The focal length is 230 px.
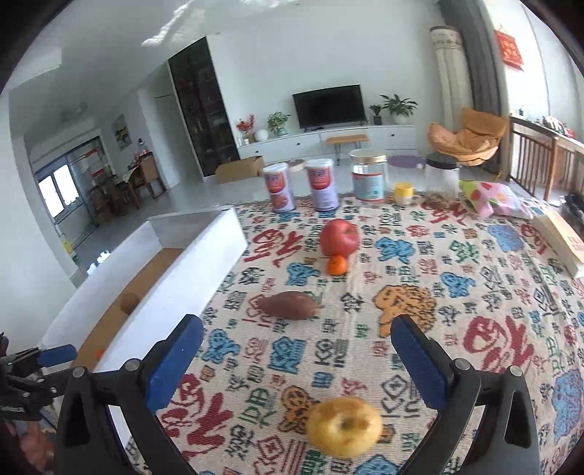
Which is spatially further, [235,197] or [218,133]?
[218,133]

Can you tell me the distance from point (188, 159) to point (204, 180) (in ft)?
3.90

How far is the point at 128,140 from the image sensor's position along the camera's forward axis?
336.6cm

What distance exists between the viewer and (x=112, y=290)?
42.2 cm

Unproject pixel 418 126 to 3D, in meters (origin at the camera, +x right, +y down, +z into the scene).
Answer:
(1.534, -1.545, 2.168)

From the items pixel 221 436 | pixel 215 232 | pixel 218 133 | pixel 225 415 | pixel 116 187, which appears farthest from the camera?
pixel 116 187

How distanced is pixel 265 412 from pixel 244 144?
3269mm

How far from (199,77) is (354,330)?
11.997 ft

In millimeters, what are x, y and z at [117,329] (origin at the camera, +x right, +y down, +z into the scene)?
(-370, 163, 339)

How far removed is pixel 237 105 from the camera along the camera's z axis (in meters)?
2.60

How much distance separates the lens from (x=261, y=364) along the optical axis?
257 millimetres

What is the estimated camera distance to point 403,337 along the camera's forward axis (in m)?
0.09

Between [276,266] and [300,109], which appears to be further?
[300,109]

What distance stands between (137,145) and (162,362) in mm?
5104

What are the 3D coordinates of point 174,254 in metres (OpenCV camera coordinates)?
(-0.316, 0.007, 0.528)

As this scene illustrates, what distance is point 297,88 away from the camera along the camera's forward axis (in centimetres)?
233.3

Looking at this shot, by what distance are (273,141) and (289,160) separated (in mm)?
349

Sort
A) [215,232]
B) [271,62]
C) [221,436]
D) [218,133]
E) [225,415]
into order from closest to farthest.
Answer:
[221,436] → [225,415] → [215,232] → [271,62] → [218,133]

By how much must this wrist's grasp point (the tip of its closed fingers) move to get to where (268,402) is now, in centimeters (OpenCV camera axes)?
(-3.2, 13.5, 8.5)

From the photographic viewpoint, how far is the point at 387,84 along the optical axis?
78.90 inches

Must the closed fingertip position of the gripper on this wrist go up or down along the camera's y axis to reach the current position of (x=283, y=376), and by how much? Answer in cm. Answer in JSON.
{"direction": "down", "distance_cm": 11.2}

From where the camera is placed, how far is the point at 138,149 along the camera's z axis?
3.44m

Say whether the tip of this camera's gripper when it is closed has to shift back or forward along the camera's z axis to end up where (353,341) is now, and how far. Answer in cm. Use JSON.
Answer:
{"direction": "forward", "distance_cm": 12.7}

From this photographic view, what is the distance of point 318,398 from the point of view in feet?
0.68

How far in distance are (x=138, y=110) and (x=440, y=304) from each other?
5.07 meters

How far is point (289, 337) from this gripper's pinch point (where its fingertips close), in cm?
17.2

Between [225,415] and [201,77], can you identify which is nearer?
[225,415]
